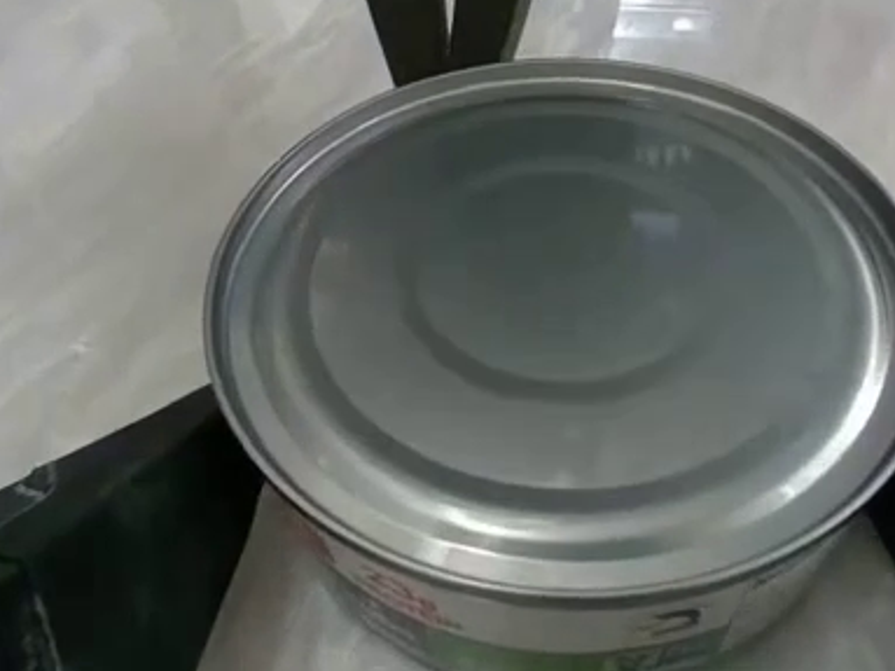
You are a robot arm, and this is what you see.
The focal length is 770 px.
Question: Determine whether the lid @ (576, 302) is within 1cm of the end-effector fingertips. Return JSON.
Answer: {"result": false}

